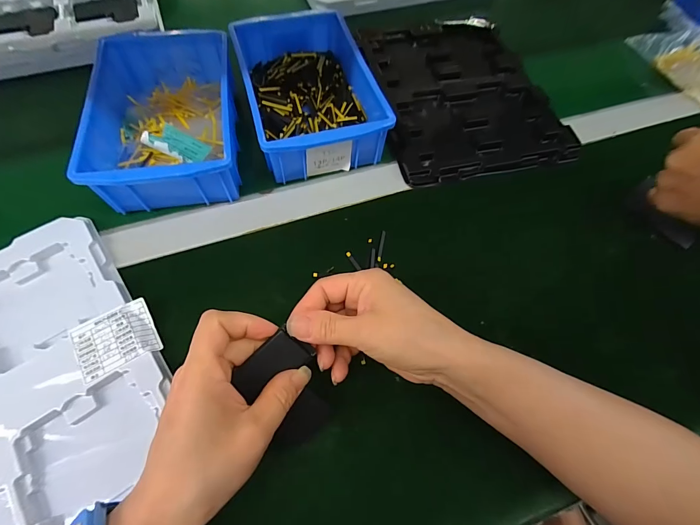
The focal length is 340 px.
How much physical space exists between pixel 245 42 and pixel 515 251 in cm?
38.7

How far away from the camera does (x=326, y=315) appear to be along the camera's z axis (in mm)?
229

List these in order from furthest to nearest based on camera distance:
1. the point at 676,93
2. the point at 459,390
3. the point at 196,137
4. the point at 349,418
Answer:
the point at 676,93 → the point at 196,137 → the point at 349,418 → the point at 459,390

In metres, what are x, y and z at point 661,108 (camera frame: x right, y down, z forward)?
(0.479, -0.238, 0.518)

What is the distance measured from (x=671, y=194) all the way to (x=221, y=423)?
415mm

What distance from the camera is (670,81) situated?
0.501 m

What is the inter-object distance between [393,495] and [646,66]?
68.4 centimetres

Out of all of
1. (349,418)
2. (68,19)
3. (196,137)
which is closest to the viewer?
(349,418)

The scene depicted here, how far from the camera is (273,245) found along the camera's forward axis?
1.069 ft

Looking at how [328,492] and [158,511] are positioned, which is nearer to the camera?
[158,511]

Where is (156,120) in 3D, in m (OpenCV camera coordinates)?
(-0.213, -0.156, 0.371)

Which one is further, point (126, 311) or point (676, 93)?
point (676, 93)

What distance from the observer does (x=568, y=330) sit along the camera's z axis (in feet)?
1.012

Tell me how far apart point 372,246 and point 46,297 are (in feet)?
0.969

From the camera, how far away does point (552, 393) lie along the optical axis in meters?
0.211

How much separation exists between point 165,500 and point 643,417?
0.288 meters

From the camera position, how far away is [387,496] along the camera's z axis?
0.811 ft

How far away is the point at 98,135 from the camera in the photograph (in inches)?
12.90

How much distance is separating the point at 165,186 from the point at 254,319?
0.188 meters

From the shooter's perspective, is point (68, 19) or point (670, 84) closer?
point (68, 19)

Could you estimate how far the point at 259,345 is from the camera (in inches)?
9.01

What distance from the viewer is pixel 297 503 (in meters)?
0.232

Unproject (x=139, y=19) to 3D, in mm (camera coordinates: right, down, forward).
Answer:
(-273, -316, 438)
